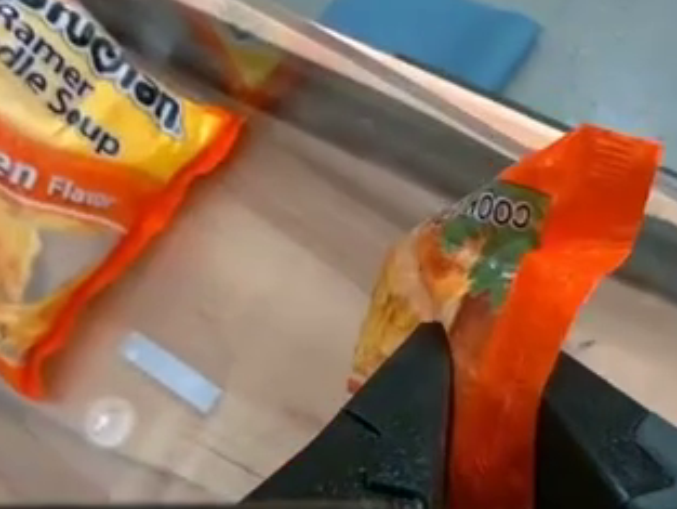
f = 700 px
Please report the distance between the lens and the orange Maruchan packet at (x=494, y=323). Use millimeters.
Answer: 86 mm
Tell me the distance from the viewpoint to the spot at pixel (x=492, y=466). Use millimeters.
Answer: 83 mm
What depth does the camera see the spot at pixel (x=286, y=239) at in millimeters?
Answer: 260 mm
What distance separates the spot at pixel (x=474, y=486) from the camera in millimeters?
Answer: 83 mm
